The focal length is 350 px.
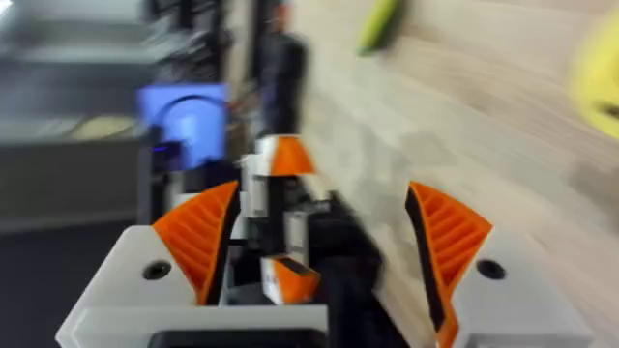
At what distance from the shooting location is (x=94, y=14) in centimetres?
467.9

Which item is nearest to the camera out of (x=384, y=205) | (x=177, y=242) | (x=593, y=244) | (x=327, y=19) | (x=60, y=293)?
(x=177, y=242)

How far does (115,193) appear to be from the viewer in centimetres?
310.1

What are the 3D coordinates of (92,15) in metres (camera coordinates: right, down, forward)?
(-2.929, -2.026, 4.676)

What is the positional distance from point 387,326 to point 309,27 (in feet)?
1.976

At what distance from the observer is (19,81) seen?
4314mm

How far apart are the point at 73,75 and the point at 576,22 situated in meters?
5.500

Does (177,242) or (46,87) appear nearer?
(177,242)

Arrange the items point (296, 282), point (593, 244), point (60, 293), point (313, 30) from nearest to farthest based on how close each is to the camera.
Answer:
point (593, 244) → point (296, 282) → point (313, 30) → point (60, 293)

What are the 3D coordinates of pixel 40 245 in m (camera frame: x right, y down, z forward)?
(-2.099, 0.588, 2.712)

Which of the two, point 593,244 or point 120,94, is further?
point 120,94

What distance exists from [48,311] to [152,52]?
3.786 m

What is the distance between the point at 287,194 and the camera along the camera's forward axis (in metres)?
0.414

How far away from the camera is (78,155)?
2.865 m

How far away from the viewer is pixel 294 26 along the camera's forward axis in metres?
0.854

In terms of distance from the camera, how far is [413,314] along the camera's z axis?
453 millimetres

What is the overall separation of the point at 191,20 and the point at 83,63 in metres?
1.796

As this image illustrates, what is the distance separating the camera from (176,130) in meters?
1.556

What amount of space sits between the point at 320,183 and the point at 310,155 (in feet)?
0.263

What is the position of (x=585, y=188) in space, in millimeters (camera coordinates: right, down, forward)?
(195, 14, 253)

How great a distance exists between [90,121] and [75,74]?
69.7 cm

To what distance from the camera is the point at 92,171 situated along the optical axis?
295.2 cm

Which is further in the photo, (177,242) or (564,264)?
(564,264)
